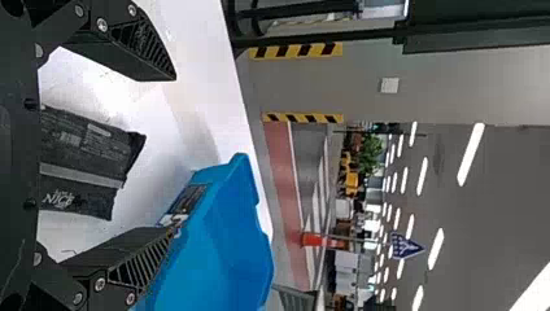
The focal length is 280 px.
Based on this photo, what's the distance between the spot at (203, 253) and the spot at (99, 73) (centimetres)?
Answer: 32
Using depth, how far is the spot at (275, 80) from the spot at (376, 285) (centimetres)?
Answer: 812
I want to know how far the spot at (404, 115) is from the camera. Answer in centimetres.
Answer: 234
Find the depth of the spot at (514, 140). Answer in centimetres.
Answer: 359
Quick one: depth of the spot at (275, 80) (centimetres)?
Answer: 247
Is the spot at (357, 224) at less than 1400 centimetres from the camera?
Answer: yes
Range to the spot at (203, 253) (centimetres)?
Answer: 46
